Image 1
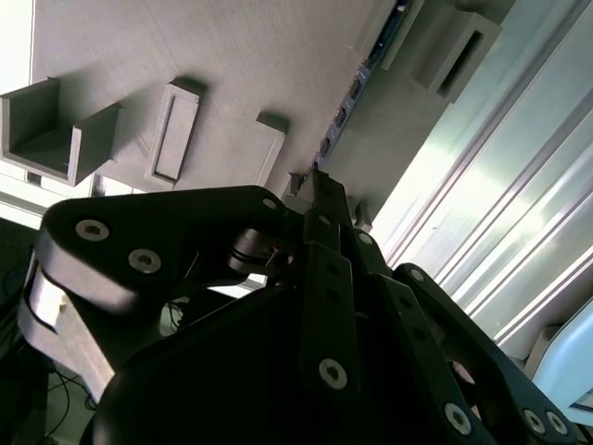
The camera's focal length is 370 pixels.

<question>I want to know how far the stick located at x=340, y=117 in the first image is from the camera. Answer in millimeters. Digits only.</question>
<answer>183</answer>
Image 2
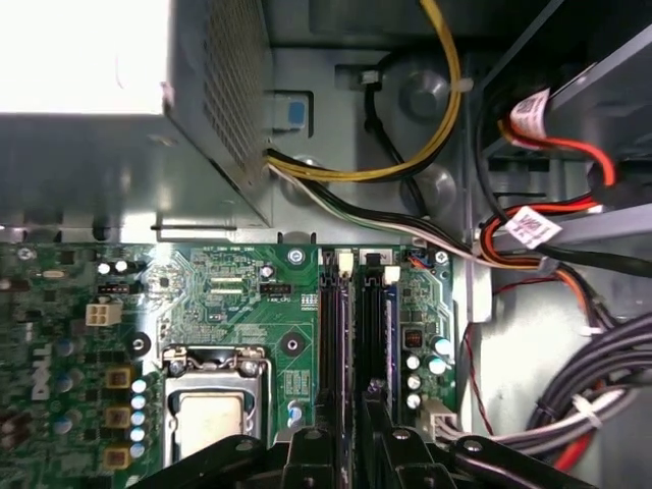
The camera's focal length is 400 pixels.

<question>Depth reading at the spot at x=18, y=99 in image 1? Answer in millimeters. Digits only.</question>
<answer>168</answer>
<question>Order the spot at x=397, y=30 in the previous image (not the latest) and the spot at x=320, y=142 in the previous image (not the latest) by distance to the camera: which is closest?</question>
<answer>spot at x=397, y=30 in the previous image (not the latest)</answer>
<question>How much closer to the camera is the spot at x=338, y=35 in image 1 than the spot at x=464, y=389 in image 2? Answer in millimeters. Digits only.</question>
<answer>32</answer>
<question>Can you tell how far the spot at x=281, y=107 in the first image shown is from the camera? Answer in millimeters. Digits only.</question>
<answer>196</answer>
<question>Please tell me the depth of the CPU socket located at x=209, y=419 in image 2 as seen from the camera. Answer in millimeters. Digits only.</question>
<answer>189</answer>
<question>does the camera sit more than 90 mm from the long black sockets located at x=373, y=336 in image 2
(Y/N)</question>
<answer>Y</answer>
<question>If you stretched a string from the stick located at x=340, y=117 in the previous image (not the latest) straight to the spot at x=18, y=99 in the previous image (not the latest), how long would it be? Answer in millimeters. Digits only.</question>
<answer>152</answer>
